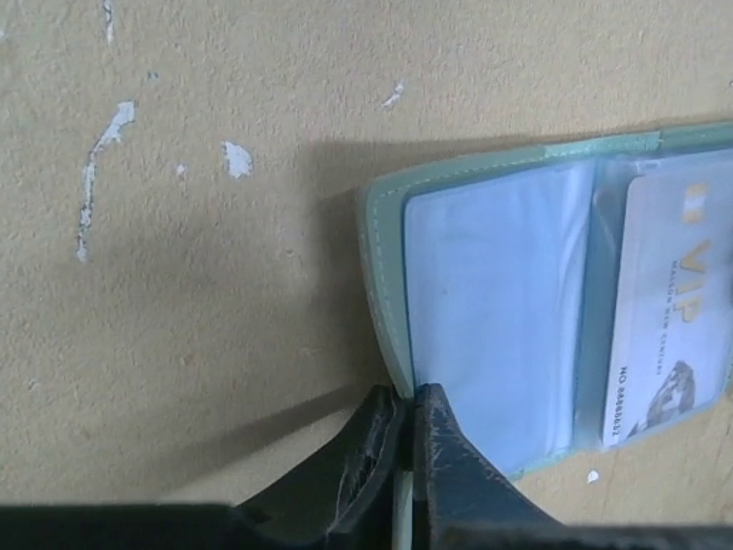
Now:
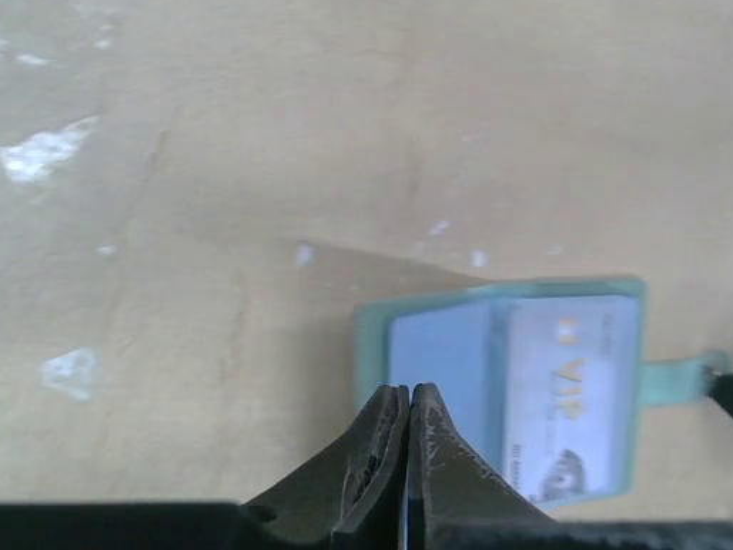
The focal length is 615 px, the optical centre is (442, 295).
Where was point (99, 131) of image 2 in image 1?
out of view
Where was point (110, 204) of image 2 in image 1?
out of view
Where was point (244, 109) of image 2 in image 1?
out of view
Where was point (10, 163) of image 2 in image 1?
out of view
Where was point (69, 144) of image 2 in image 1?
out of view
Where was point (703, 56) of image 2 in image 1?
out of view
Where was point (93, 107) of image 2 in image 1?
out of view
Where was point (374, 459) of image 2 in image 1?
on the gripper
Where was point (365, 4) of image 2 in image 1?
out of view
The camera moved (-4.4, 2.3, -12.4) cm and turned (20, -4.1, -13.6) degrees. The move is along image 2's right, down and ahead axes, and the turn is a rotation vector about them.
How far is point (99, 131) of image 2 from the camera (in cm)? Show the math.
Same point in image 1: out of view, so can't triangulate
Depth ≈ 19.3 cm
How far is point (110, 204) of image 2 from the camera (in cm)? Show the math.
Same point in image 1: out of view, so can't triangulate
Depth ≈ 19.6 cm
